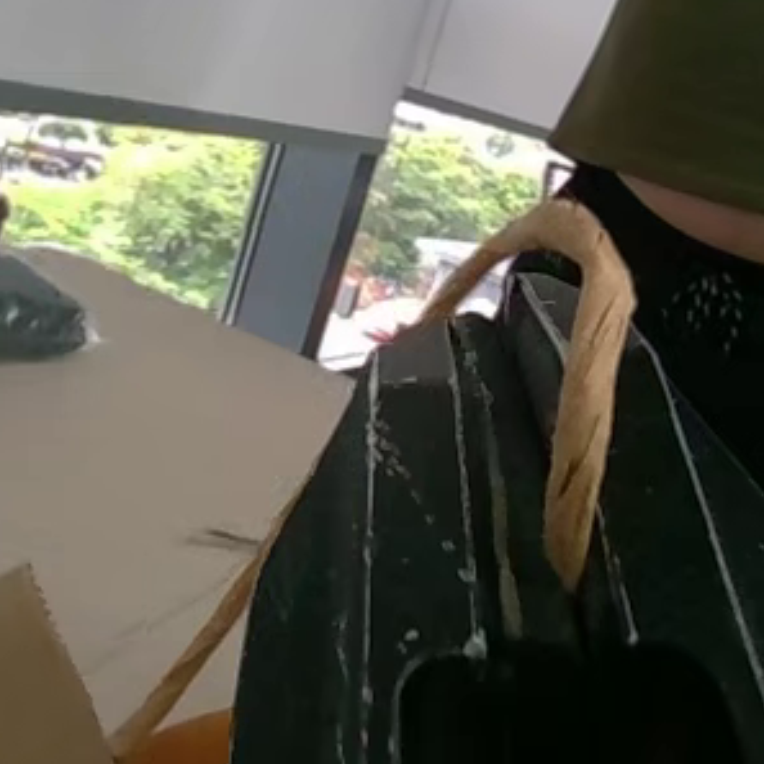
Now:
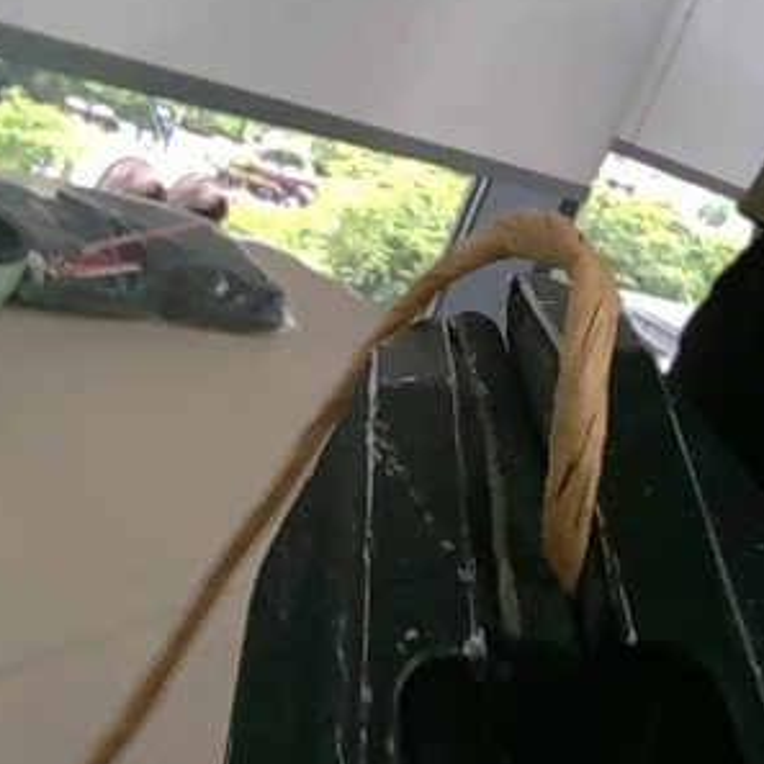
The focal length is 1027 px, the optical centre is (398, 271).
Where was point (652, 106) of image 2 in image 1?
[436, 52]
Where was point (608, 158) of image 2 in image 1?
[399, 105]
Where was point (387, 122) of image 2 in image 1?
[177, 100]
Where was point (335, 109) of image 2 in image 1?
[121, 93]
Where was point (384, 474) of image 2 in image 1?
on the gripper
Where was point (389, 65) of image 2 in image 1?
[165, 38]
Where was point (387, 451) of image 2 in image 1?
on the gripper
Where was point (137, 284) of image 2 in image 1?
out of view
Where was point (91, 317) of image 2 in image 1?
out of view
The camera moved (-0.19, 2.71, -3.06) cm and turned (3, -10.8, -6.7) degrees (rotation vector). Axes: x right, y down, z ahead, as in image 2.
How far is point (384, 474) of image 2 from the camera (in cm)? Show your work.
Same point in image 1: it moves with the camera, so can't triangulate
Depth ~ 6.5 cm
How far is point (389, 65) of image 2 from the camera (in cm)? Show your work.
Same point in image 1: (165, 38)
Lens distortion: small
With the camera's turn undone = (165, 38) rotated by (-3, 10.8, 6.7) degrees = (388, 85)
Disparity in y = 85 - 65 = 20 px
Pixels from centre = 85 - 271 = -186 px
Depth = (focal length * move down - pixels from centre * move ahead) / disparity = (1027 * 2.71 - (-186) * (-3.06)) / 20 = (2783.17 - 569.16) / 20 = 2214.01 / 20 = 110.7 cm
